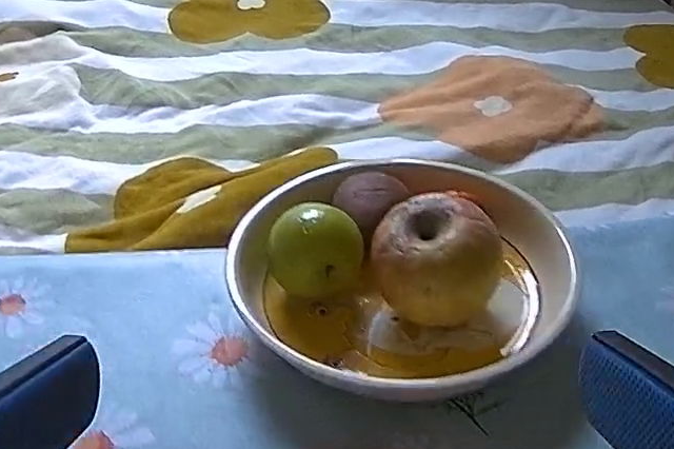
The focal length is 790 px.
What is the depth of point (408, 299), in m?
0.399
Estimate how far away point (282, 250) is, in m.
0.431
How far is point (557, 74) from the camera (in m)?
1.095
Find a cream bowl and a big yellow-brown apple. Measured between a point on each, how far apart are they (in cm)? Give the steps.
Cream bowl: pixel (552, 278), depth ≈ 44.2 cm
Big yellow-brown apple: pixel (441, 262), depth ≈ 39.4 cm
Gap in the image plane ≈ 7.4 cm
Depth gap = 44.2 - 39.4 = 4.8 cm
Total distance = √(gap in the image plane² + depth gap²) = √(7.4² + 4.8²) = 8.8 cm
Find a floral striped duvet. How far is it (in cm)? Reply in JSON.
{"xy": [141, 89], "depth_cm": 106.8}
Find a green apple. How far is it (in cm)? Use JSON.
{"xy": [315, 249], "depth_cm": 42.8}
